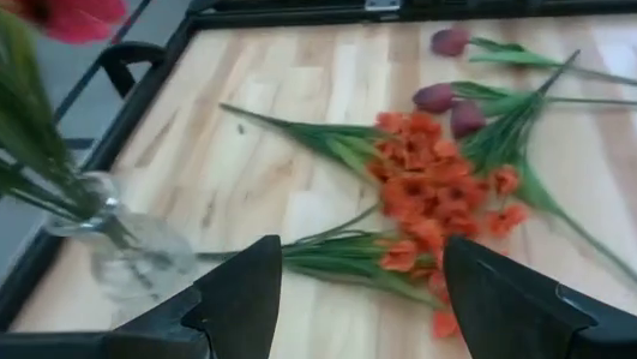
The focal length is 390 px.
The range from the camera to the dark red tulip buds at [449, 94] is 432 millimeters.
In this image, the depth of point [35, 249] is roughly 377 millimeters.
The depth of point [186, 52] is 605 millimeters.
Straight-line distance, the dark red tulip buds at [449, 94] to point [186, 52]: 403 millimeters.
